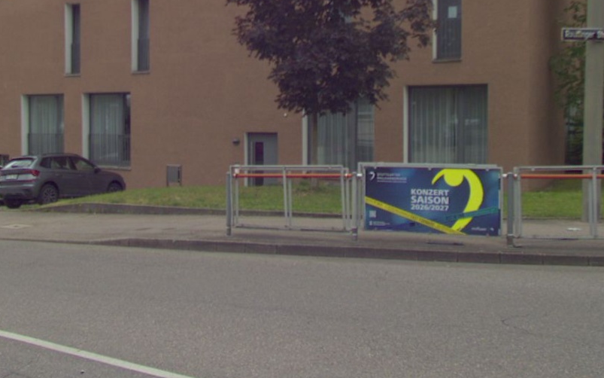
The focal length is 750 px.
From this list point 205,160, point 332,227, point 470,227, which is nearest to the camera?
point 470,227

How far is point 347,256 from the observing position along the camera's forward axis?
414 inches

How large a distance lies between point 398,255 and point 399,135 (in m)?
11.6

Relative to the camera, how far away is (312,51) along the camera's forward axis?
15.6 metres

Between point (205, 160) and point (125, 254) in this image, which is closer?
point (125, 254)

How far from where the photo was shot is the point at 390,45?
16095 millimetres

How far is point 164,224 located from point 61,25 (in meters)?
15.0

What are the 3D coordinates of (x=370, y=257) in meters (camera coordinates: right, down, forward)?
(0.88, 0.88, 10.40)

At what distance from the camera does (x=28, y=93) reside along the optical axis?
27.4 meters

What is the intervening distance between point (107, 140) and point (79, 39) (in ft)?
12.2

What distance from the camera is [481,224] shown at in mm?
10483

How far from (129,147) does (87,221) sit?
31.7 ft

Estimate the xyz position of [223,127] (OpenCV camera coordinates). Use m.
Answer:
(-2.52, -1.91, 23.86)

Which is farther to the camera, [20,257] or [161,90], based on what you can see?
[161,90]

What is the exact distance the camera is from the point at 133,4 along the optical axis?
25120 millimetres

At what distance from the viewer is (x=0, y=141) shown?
28.2m

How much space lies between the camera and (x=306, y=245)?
35.3ft

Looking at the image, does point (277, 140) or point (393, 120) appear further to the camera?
point (277, 140)

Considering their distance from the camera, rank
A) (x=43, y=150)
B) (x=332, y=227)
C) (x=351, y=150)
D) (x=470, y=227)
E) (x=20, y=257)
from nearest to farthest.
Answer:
(x=470, y=227)
(x=20, y=257)
(x=332, y=227)
(x=351, y=150)
(x=43, y=150)

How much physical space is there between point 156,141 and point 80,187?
4177mm

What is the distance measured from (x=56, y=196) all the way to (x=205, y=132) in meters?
5.57

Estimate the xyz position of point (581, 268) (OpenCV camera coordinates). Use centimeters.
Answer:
(328, 89, 956)

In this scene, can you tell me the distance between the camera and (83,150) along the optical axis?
2649 centimetres
